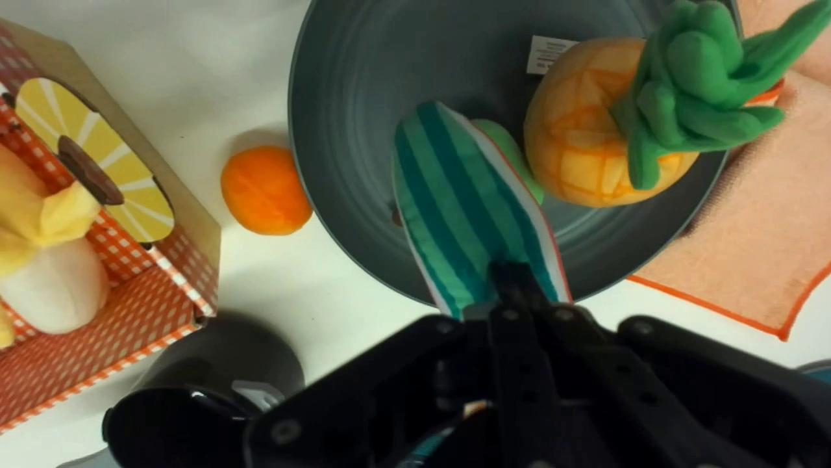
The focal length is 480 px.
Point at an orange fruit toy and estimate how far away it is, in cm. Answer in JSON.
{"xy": [266, 190], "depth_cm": 27.8}
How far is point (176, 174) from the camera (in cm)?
31.2
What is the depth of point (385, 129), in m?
0.30
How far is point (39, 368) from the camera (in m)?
0.31
